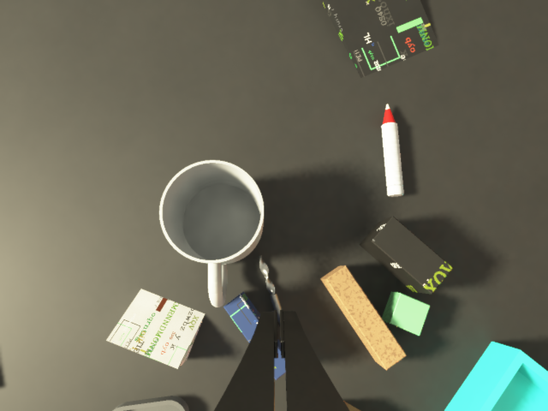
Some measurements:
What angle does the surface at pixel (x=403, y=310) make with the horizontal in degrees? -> 0 deg
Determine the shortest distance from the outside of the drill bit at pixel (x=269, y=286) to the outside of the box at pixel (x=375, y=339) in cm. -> 4.1cm
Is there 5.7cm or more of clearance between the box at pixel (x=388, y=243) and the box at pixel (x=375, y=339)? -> No
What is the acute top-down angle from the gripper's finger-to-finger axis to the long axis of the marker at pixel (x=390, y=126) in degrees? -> 89 deg
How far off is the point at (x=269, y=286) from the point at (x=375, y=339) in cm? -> 9.8cm
